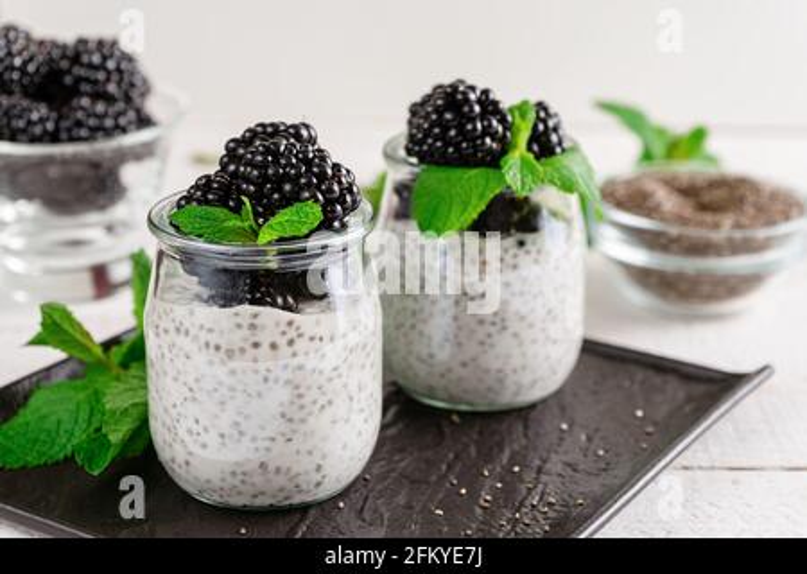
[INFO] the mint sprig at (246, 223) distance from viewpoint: 24.6 inches
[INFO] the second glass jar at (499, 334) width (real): 2.7 inches
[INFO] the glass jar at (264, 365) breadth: 2.8 inches
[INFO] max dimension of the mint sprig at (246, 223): 1.8 inches
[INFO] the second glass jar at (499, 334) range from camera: 28.3 inches
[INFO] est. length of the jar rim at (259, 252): 2.5 inches
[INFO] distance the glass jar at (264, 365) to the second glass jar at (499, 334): 4.4 inches
